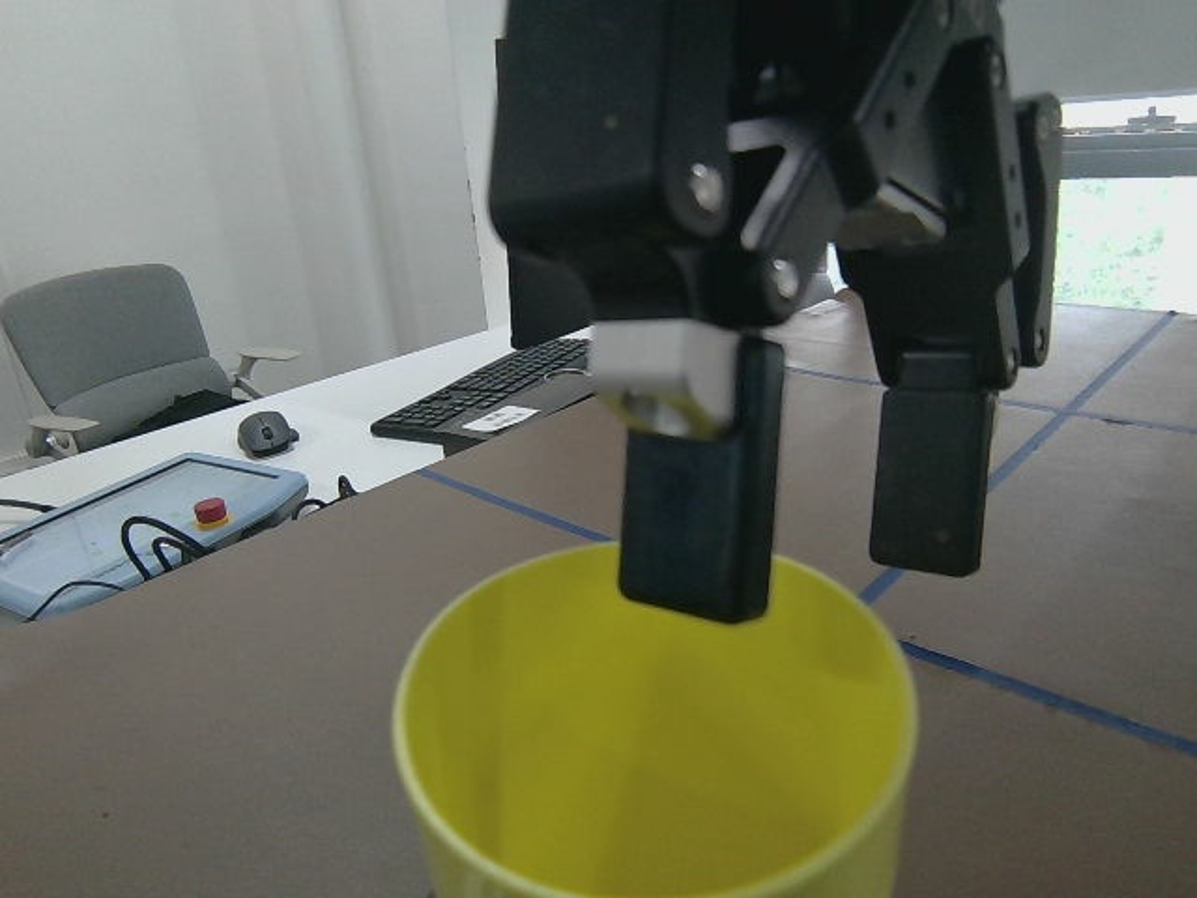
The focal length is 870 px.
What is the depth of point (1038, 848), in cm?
33.5
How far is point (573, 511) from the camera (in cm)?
64.6
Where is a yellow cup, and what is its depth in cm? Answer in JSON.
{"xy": [595, 743], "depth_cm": 15.6}
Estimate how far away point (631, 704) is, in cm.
15.7
